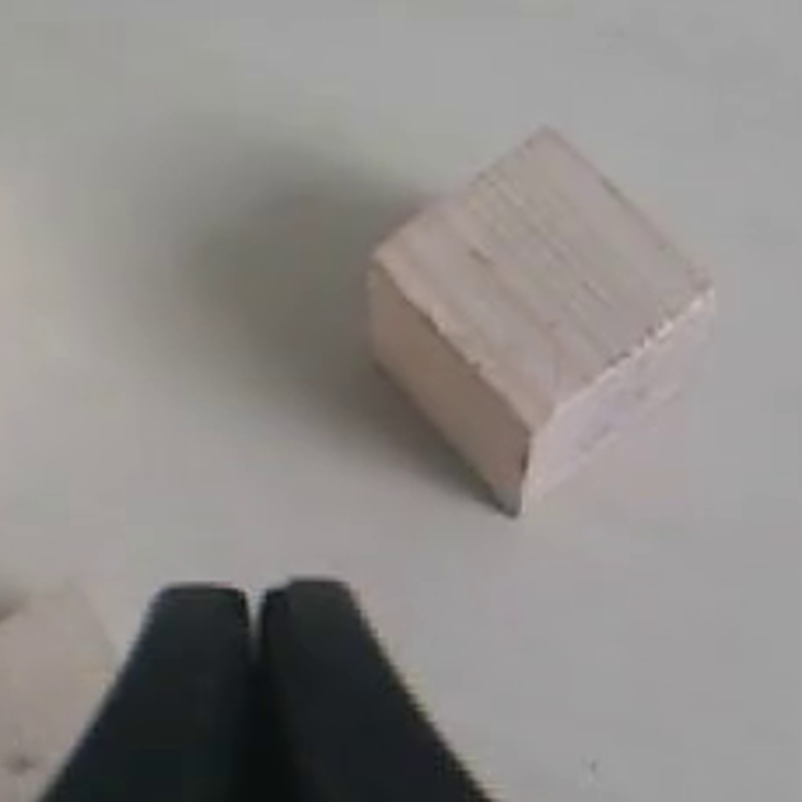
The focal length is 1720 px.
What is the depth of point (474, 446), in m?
0.36
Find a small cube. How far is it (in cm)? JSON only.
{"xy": [537, 309], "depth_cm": 33.6}
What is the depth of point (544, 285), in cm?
33.9
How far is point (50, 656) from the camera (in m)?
0.32
